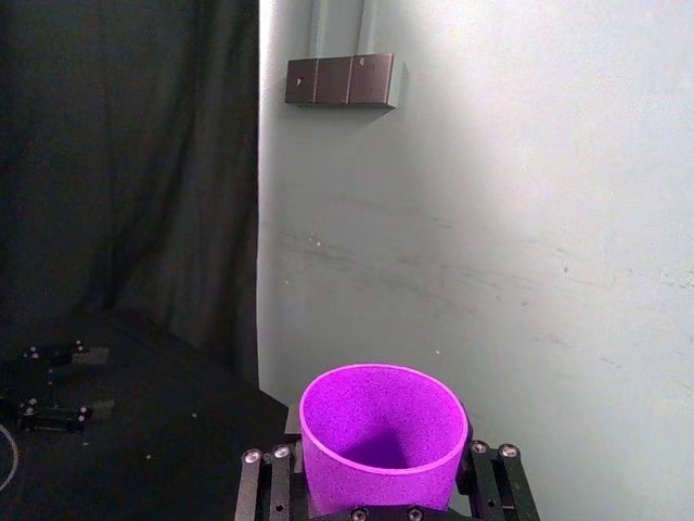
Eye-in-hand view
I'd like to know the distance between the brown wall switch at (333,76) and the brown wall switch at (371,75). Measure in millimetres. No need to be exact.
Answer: Somewhere around 91 mm.
